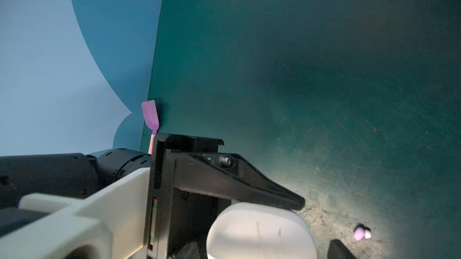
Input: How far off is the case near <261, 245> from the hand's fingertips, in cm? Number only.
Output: 0.4
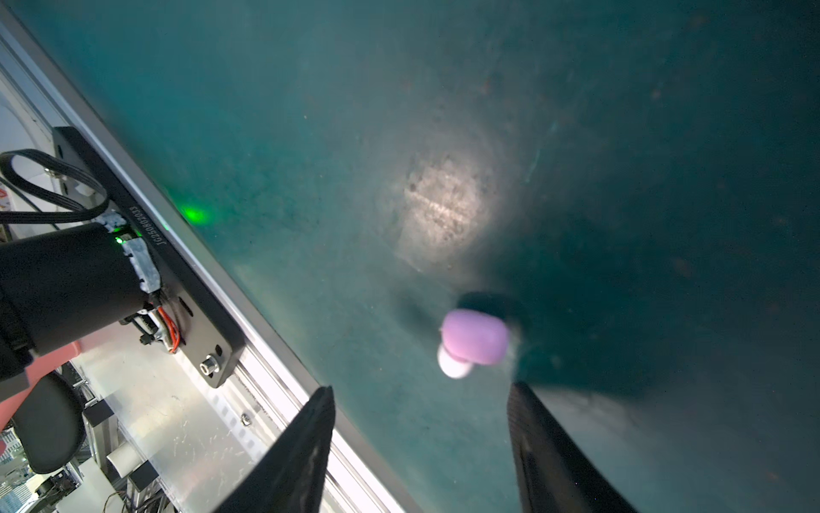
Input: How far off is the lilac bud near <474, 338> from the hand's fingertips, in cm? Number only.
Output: 2.8
